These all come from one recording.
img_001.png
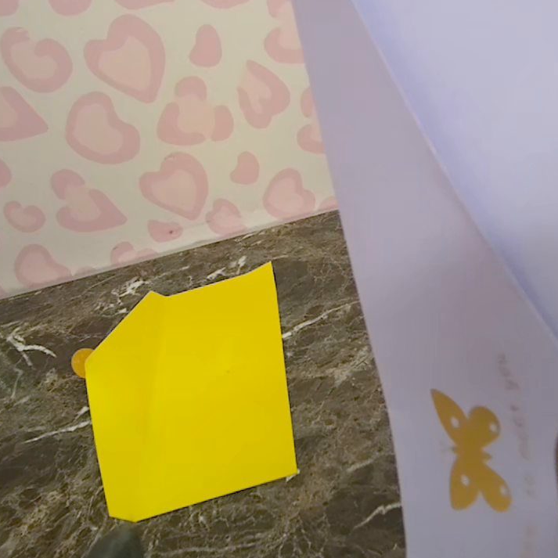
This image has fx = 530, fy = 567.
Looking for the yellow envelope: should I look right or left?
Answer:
Left.
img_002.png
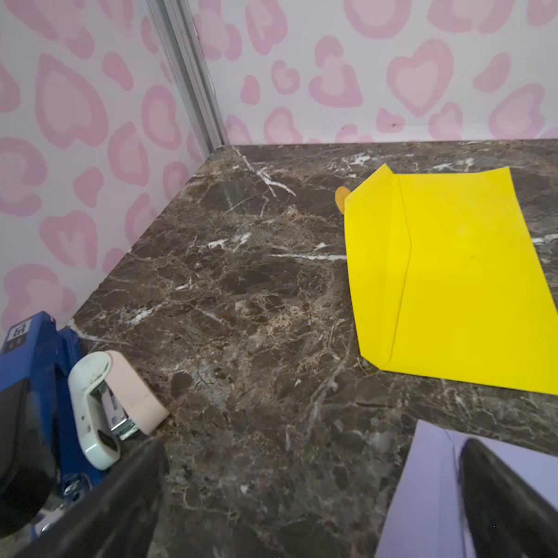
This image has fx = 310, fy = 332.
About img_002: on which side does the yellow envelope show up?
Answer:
Right.
